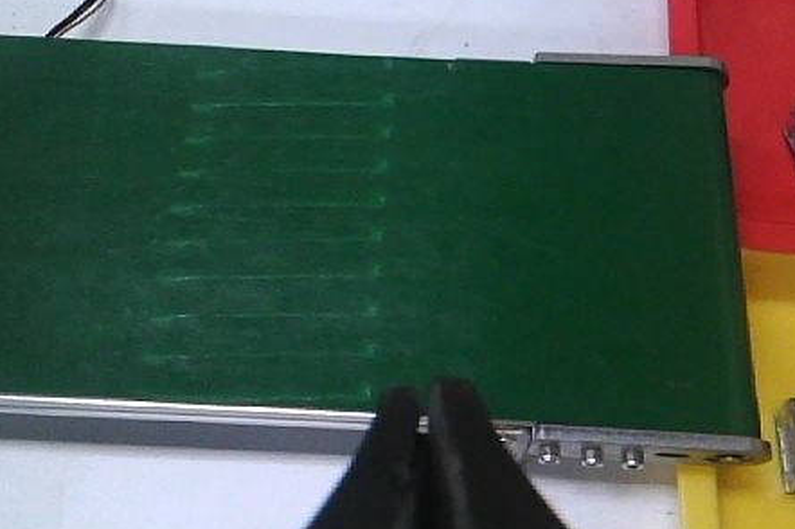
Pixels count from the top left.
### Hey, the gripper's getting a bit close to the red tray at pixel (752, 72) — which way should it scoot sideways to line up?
right

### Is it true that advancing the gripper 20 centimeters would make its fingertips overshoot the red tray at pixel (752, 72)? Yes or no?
no

